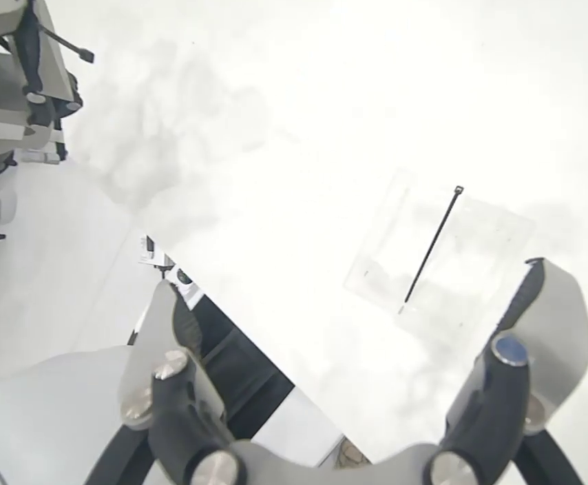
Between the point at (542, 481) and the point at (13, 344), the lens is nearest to the point at (542, 481).
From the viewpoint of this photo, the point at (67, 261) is 174.0cm away.
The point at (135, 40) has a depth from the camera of 39.0cm.
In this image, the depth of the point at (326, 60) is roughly 27.6cm.
